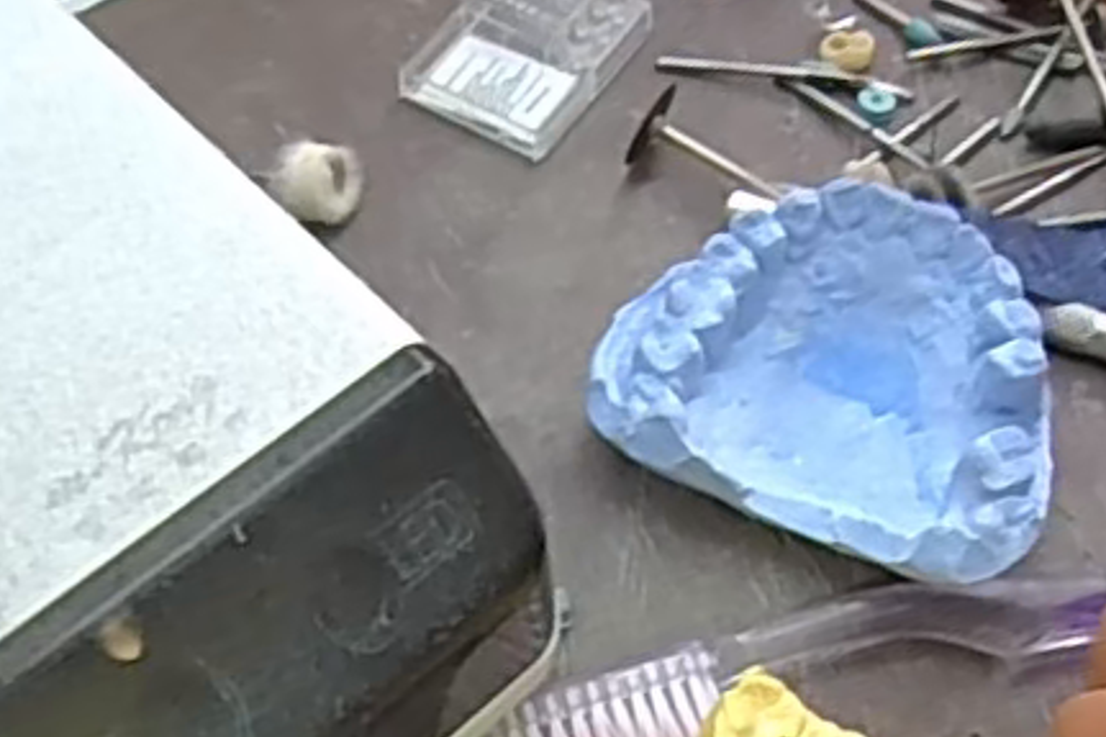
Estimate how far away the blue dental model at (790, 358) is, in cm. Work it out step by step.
Edge pixels: (584, 393), (1051, 393)
Actual size ≈ 7.5 cm
Size in pixels = 1051 − 584 = 467 px
Focal length ≈ 1450 px
Distance = focal length × actual size ÷ size in pixels = 1450 × 7.5 ÷ 467 = 23.3 cm
